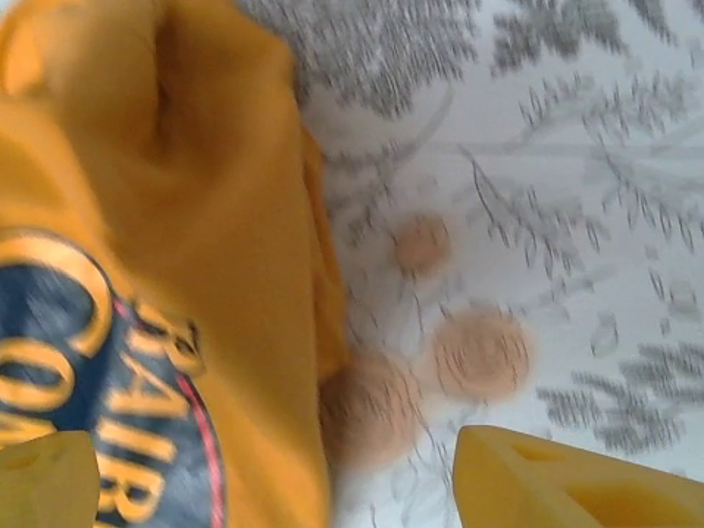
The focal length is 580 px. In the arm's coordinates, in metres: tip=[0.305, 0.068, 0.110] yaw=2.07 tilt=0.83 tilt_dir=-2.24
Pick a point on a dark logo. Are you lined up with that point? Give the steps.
Dark logo: at (2, 340)
Where the gripper would land if it went straight down: (397, 436)
Error right in the image ≈ -0.086 m
Error up in the image ≈ 0.026 m
Image right, in the arm's axes = (cos(yaw), sin(yaw)) = (cos(2.07), sin(2.07)) = (-0.479, 0.878)
Image up, in the arm's axes = (-sin(yaw), cos(yaw)) = (-0.878, -0.479)
Move = error right × image right + error up × image up = -0.086 × (-0.479, 0.878) + 0.026 × (-0.878, -0.479) = (0.018, -0.088) m
Target = tip + move = (0.305, 0.068) + (0.018, -0.088) = (0.323, -0.020) m
Distance to move = √(0.018² + (-0.088)²) = 0.090 m
Lined up (within 0.02 m)? 0.090 ≥ 0.02, so no
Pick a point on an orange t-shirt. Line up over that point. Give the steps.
Orange t-shirt: at (37, 306)
Where the gripper would land if it went straight down: (397, 436)
Error right in the image ≈ -0.077 m
Error up in the image ≈ 0.035 m
Image right, in the arm's axes = (cos(yaw), sin(yaw)) = (cos(2.07), sin(2.07)) = (-0.479, 0.878)
Image up, in the arm's axes = (-sin(yaw), cos(yaw)) = (-0.878, -0.479)
Move = error right × image right + error up × image up = -0.077 × (-0.479, 0.878) + 0.035 × (-0.878, -0.479) = (0.006, -0.084) m
Target = tip + move = (0.305, 0.068) + (0.006, -0.084) = (0.311, -0.016) m
Distance to move = √(0.006² + (-0.084)²) = 0.084 m
Lined up before moving (within 0.02 m)? 0.084 ≥ 0.02, so no
